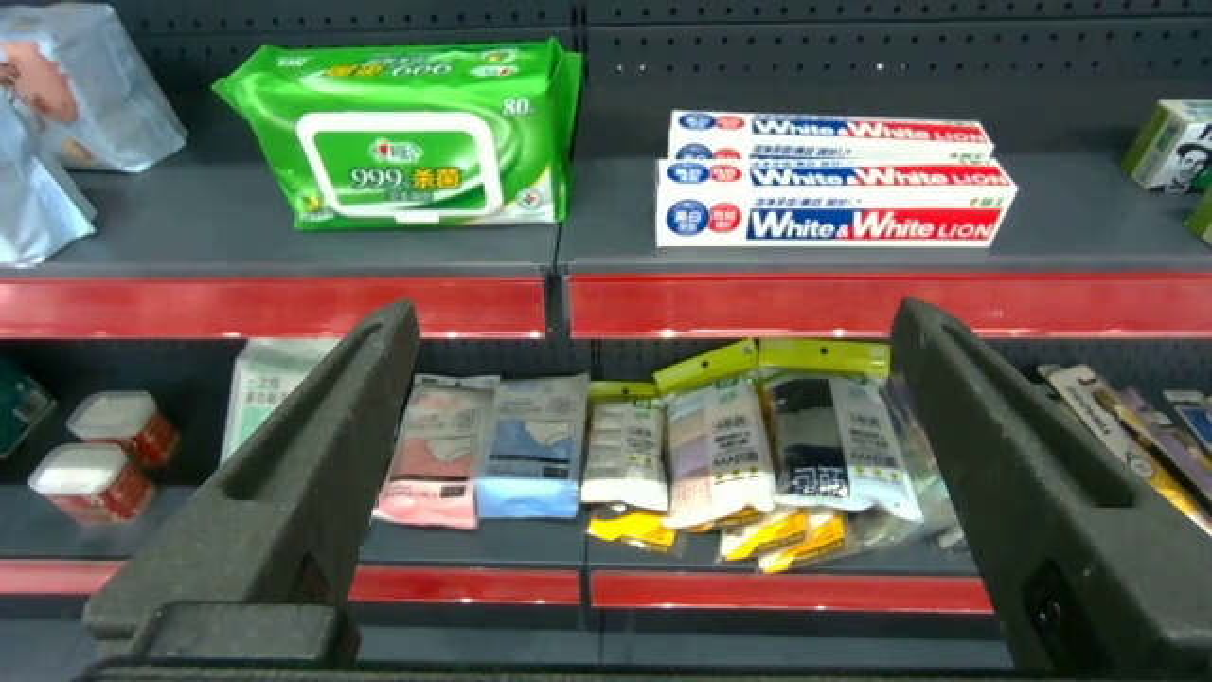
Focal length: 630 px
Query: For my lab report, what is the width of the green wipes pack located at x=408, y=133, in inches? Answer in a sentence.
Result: Measured across, the green wipes pack located at x=408, y=133 comes to 4.2 in.
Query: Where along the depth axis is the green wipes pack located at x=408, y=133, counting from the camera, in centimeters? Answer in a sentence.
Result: The green wipes pack located at x=408, y=133 has a depth from the camera of 35.8 cm.
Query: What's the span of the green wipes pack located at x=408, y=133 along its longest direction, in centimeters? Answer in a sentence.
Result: The object referred to as the green wipes pack located at x=408, y=133 is roughly 18.6 cm long.
